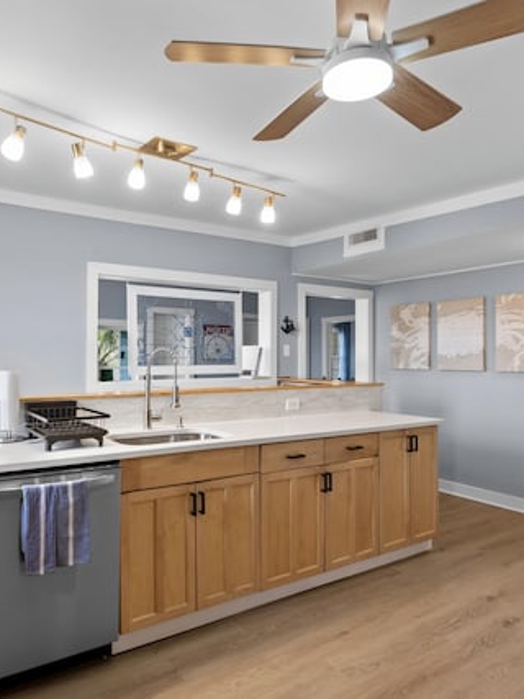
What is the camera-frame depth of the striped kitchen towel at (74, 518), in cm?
211.3
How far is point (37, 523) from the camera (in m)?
2.05
